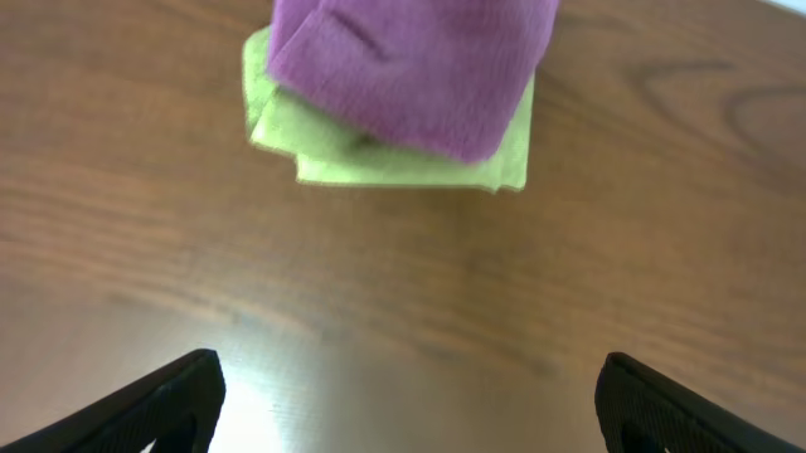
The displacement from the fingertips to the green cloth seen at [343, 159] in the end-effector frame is 36 millimetres to the left, 4 millimetres up and 158 millimetres forward.
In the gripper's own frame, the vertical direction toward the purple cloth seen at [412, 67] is up.
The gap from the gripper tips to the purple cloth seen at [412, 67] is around 173 millimetres.
